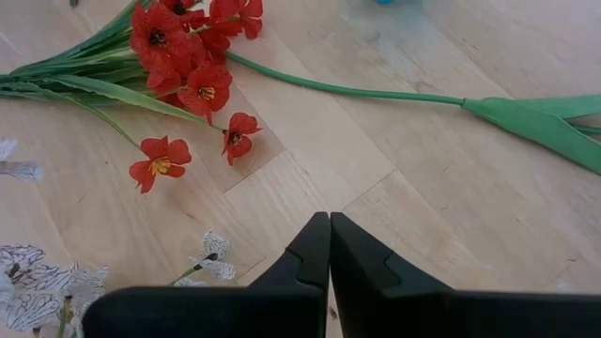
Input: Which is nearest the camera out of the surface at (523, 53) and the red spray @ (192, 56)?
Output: red spray @ (192, 56)
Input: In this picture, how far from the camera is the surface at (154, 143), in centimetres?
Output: 15.5
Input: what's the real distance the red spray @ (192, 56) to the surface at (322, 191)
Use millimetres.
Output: 112
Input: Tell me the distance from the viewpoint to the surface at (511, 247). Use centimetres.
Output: 17.0
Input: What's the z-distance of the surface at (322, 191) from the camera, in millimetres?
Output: 184
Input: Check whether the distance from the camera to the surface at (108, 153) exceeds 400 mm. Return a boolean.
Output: false
